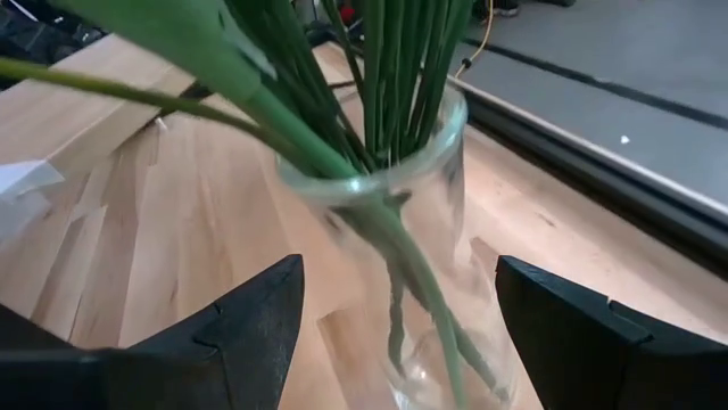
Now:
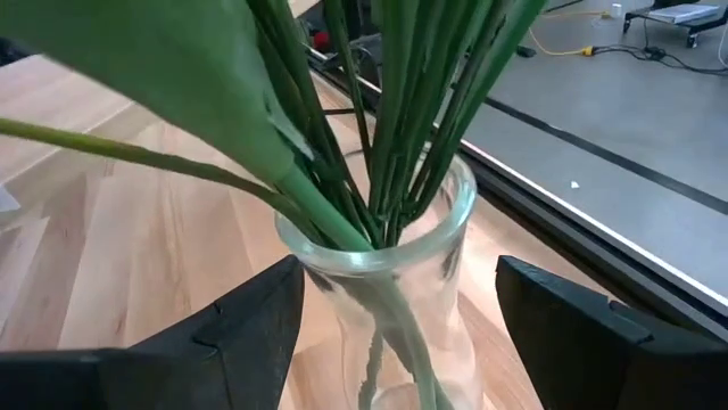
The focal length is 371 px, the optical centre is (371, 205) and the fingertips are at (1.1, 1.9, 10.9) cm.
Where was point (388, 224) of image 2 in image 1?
[389, 162]
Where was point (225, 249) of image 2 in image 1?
[262, 223]
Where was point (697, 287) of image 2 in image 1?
out of view
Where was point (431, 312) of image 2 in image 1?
[438, 243]
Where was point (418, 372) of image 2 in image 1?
[434, 313]
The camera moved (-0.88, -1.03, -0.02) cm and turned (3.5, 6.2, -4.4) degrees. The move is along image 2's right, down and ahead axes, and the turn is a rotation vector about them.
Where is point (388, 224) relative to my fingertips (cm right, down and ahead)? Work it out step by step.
Match in image 1: (389, 162)
Lens distortion: small
With the camera's turn undone = (389, 162) rotated by (-3.5, -6.2, 4.4) degrees = (351, 185)
Parallax in y = 185 − 224 = -39 px
Pixels from centre = 185 − 205 = -20 px
Depth = (focal length × move down − pixels from centre × move ahead) / parallax = (371 × (-1.03) − (-20) × (-0.02)) / (-39) = (-382.13 − 0.4) / (-39) = -382.53 / (-39) = 9.8 cm
Right of the camera = (x − centre x) × depth / focal length = (388 − 371) × 9.8 / 371 = 0.4 cm
Down from the camera = (y − centre y) × depth / focal length = (224 − 205) × 9.8 / 371 = 0.5 cm
Offset = (right, down, depth) − fingertips = (0.4, 0.5, 9.8) − (1.1, 1.9, 10.9) = (-0.7, -1.4, -1.1) cm
Between the fingers? maybe
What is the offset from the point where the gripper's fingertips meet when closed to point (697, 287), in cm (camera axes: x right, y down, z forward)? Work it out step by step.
Match in image 1: out of view, so can't triangulate
Depth by eye ≈ 18.9 cm
Right of the camera ≈ 16.9 cm
Down from the camera ≈ 4.3 cm
Offset = (right, down, depth) − fingertips = (16.9, 4.3, 18.9) − (1.1, 1.9, 10.9) = (15.8, 2.4, 8.0) cm
Between the fingers? no
